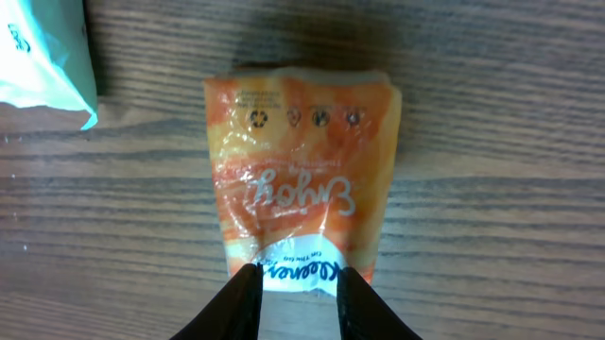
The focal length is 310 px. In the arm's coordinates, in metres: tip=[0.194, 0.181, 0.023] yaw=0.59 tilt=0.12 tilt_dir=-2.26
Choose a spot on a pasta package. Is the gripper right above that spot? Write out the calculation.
Pasta package: at (303, 122)
Going straight down, the gripper lands at: (300, 275)
Offset right in the picture ~ 0.000 m
Offset up in the picture ~ 0.047 m
Picture right, in the arm's axes = (cos(yaw), sin(yaw)) = (cos(0.59), sin(0.59)) = (0.831, 0.556)
Picture up, in the arm's axes = (-sin(yaw), cos(yaw)) = (-0.556, 0.831)
Move = offset right * picture right + offset up * picture up = 0.000 * (0.831, 0.556) + 0.047 * (-0.556, 0.831) = (-0.026, 0.039) m
Target = tip + move = (0.194, 0.181) + (-0.026, 0.039) = (0.168, 0.220) m
Length of the move = sqrt((-0.026)**2 + 0.039**2) = 0.047 m
Lined up (within 0.02 m)? 0.047 >= 0.02, so no
